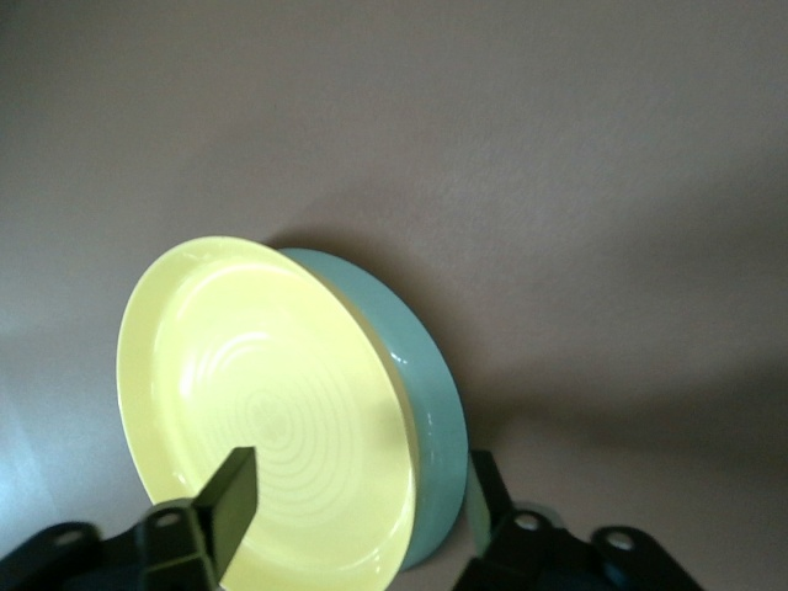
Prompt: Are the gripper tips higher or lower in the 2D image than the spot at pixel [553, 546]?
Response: higher

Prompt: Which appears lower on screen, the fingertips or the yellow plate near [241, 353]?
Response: the fingertips

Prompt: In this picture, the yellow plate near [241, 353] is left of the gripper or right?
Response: left

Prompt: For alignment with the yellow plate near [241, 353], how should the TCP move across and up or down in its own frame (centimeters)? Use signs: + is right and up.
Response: [-6.9, 2.1]

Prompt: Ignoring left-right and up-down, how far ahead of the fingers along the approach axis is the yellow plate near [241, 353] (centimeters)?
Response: 8.7

